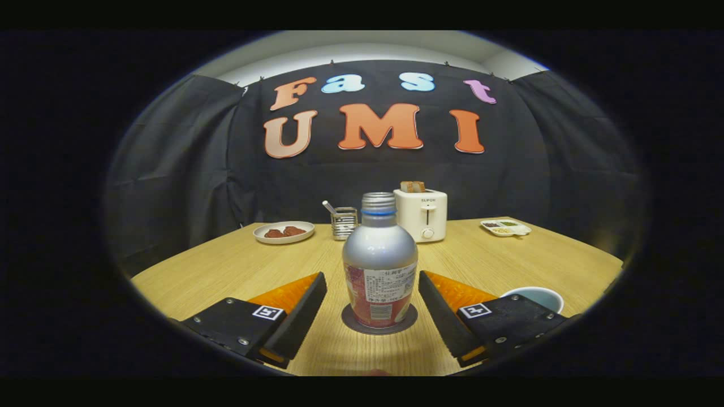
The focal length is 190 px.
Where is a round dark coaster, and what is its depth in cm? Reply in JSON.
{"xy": [348, 314], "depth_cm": 22.1}
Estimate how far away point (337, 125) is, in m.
0.80
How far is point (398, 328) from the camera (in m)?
0.19
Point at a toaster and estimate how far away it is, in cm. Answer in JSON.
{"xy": [421, 205], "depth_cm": 47.5}
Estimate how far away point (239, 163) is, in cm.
86.2
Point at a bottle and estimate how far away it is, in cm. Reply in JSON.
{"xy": [380, 247], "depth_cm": 15.6}
